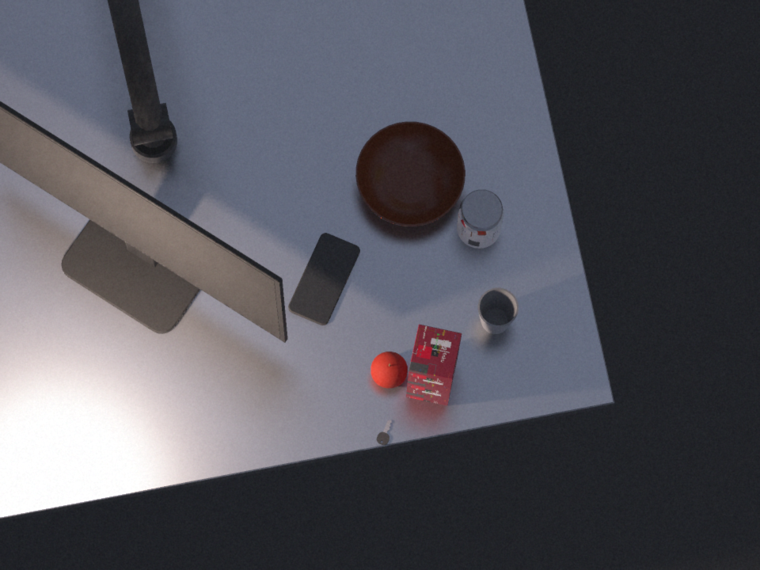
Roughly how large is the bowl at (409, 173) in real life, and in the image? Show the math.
Real size ≈ 18.1 cm
Edge pixels: (355, 173), (465, 173)
Size in pixels = 465 - 355 = 110 px
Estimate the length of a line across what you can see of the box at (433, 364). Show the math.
Real size ≈ 7.0 cm
Edge pixels: (410, 360), (455, 369)
Size in pixels = √((455 - 410)² + (369 - 360)²) = 46 px
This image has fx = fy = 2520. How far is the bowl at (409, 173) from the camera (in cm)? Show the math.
Distance = focal length × real size / size in pixels = 2520 × 18.1 / 110 = 414.7 cm
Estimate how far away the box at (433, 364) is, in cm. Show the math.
Distance = focal length × real size / size in pixels = 2520 × 7.0 / 46 = 383.5 cm
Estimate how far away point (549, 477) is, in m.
4.806
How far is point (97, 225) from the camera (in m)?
4.165
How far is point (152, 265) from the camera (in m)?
4.146
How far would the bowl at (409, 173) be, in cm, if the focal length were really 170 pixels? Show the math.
Distance = focal length × real size / size in pixels = 170 × 18.1 / 110 = 28.0 cm
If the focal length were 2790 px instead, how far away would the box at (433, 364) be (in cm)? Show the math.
Distance = focal length × real size / size in pixels = 2790 × 7.0 / 46 = 424.6 cm
